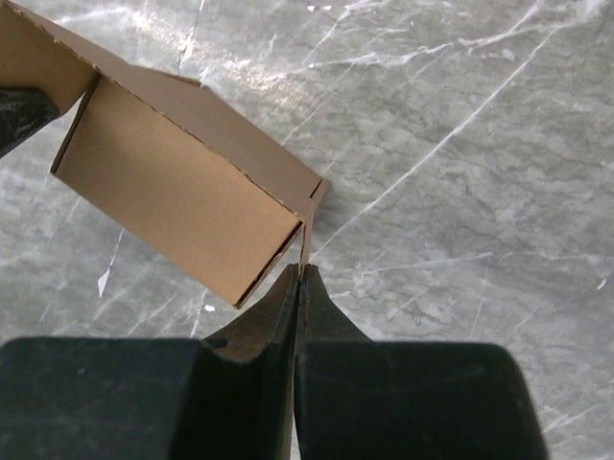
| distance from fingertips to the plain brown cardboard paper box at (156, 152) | 3 in. |
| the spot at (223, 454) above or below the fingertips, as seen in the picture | Below. |
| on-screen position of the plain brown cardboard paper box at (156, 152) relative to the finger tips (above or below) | Above. |
